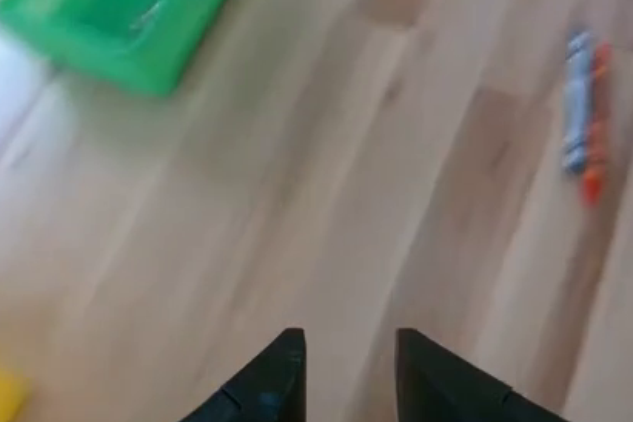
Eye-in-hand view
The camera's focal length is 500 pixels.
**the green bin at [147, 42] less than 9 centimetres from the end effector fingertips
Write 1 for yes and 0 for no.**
0

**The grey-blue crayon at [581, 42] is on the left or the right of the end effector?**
It's right for the grey-blue crayon at [581, 42].

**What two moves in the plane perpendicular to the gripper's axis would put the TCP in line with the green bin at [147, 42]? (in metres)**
The sideways and vertical offset from the gripper's axis to the green bin at [147, 42] is 0.085 metres to the left and 0.075 metres up.

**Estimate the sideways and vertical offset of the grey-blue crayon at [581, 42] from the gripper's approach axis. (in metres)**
Move the gripper 0.138 metres to the right and 0.079 metres up.

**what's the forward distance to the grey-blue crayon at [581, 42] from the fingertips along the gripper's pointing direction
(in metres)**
0.200 metres along the approach axis.

